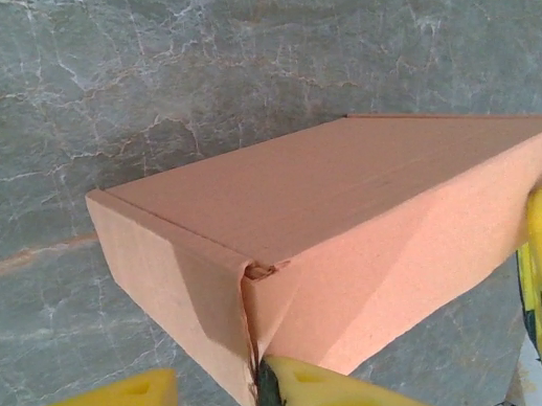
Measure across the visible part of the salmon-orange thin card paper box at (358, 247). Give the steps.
True size ≈ 13.7 cm
Endpoints: (144, 310), (525, 200)
Apparent size = sqrt((525 - 144)^2 + (310 - 200)^2) = 397 px
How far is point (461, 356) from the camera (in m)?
0.398
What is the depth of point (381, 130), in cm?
17.4
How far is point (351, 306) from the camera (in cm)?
10.1
